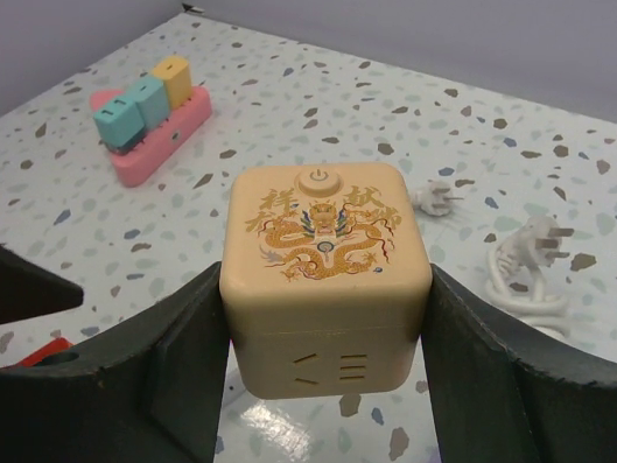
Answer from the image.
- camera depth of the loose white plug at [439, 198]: 40.7cm
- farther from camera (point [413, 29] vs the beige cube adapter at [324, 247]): point [413, 29]
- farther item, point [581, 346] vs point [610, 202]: point [610, 202]
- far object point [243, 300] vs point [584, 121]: point [584, 121]
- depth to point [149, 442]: 8.1cm
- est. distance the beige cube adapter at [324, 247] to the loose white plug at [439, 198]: 30.8cm
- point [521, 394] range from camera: 6.5cm
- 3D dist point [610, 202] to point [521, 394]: 41.2cm
